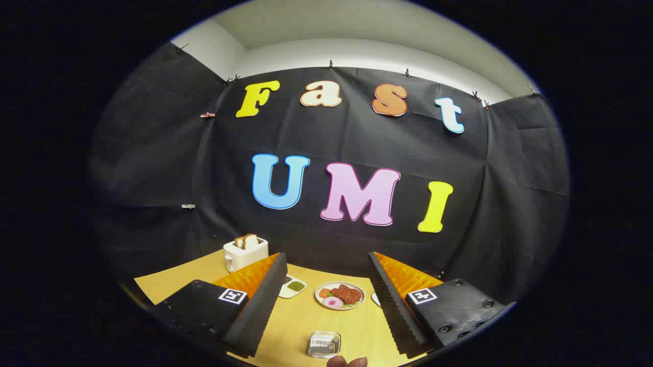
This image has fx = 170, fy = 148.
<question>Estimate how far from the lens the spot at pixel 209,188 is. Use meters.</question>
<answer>0.918m</answer>
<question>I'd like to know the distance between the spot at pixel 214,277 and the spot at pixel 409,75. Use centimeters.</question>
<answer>164.3cm</answer>
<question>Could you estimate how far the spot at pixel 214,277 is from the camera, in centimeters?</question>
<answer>51.4cm</answer>
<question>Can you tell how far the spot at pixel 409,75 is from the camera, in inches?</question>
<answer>28.0in</answer>
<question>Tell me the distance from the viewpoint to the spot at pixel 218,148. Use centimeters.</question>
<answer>91.7cm</answer>
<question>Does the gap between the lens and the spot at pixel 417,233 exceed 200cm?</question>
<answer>no</answer>
